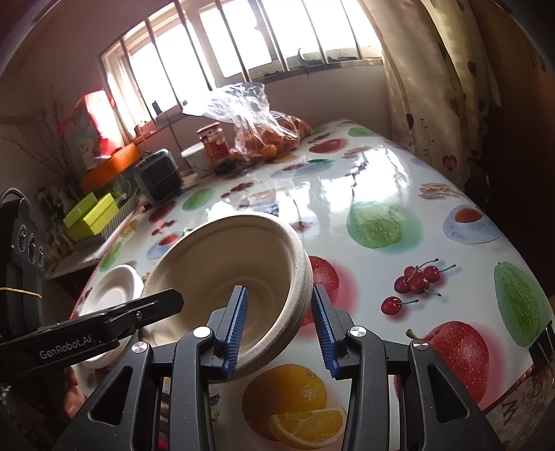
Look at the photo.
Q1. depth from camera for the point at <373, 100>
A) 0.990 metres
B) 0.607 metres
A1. B

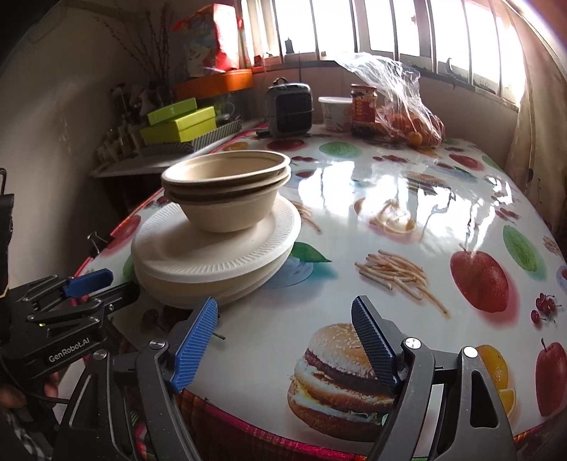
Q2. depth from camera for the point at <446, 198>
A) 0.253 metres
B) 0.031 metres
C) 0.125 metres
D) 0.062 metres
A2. A

